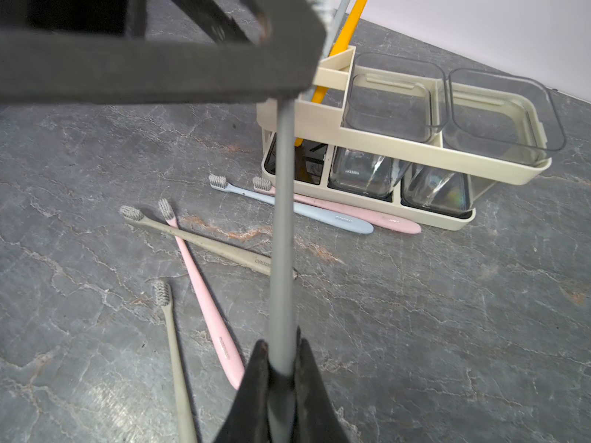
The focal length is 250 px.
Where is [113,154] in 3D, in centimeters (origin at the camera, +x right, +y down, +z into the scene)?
(-22.9, -7.9, 29.4)

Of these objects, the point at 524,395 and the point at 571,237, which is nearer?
the point at 524,395

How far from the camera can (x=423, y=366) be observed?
8.73 inches

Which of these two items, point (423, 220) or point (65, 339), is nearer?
point (65, 339)

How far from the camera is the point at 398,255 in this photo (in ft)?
0.864

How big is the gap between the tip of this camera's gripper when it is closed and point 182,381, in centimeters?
14.9

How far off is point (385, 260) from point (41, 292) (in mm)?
336

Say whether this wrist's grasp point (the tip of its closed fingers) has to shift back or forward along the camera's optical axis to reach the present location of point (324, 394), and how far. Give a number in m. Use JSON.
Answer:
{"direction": "back", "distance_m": 0.026}

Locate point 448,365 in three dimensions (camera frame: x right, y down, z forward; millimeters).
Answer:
(128, 114, 224)

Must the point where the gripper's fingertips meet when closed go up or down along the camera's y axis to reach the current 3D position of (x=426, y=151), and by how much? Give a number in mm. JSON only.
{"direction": "up", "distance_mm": 99}

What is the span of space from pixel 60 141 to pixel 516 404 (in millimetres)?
539

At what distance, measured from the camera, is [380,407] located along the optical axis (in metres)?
0.206

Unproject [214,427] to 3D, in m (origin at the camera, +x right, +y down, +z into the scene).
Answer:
(-0.063, 0.147, 0.190)

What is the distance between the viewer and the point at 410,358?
0.223 m

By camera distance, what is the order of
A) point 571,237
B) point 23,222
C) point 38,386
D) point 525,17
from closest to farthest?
point 38,386 < point 23,222 < point 571,237 < point 525,17

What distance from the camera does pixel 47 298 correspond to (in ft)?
0.714

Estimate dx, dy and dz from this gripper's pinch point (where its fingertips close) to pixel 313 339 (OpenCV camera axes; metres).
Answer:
(0.022, 0.048, 0.126)

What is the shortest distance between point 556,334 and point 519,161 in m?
0.158

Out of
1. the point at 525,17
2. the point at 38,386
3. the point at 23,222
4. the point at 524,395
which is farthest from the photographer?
the point at 525,17

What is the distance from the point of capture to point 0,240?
0.237 metres

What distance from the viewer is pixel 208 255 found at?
0.811ft

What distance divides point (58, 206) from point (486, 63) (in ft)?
2.108

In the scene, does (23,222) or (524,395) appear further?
(23,222)

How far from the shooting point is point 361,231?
26.5 centimetres

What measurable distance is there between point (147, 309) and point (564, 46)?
2.025ft

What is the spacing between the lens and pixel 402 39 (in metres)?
0.440

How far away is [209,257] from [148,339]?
84 millimetres
